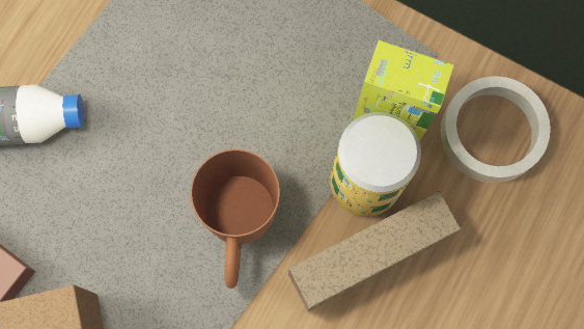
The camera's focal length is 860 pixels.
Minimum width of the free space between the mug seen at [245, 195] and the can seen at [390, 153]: 0.050 meters
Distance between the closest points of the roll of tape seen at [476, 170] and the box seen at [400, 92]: 0.019 meters
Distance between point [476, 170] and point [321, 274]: 0.177 meters
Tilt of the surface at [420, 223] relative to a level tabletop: 0°
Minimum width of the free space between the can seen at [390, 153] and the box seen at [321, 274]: 0.010 meters
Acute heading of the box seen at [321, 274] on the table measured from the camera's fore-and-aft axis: 59°
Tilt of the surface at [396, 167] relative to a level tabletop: 0°
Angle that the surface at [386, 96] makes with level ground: 90°
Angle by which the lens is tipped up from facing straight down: 13°
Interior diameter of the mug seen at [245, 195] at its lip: 0.072 meters
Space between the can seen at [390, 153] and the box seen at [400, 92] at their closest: 0.006 meters
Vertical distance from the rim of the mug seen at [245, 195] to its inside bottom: 0.080 meters
